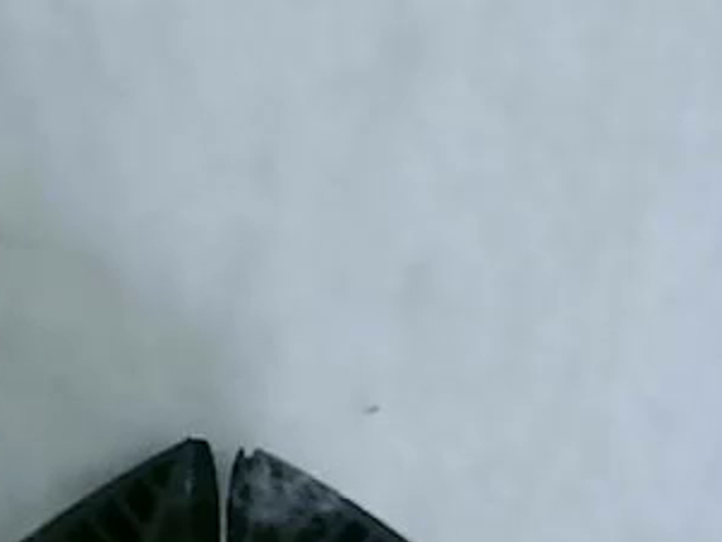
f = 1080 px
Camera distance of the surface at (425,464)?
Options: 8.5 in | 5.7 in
5.7 in
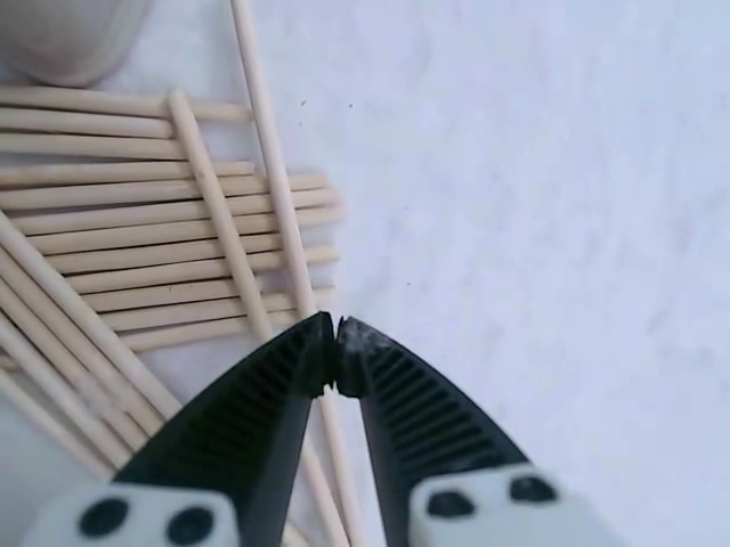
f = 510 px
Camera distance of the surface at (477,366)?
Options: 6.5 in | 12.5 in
6.5 in
